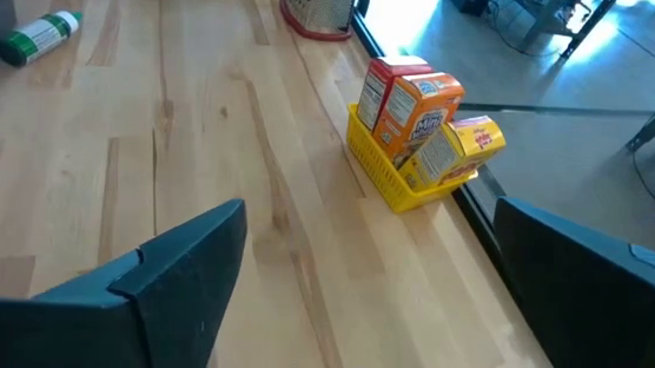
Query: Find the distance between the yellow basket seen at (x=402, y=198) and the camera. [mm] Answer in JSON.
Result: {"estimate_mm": 438}
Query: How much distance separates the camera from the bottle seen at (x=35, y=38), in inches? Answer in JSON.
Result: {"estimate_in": 17.5}
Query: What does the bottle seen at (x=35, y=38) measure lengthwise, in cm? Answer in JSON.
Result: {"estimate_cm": 11.0}
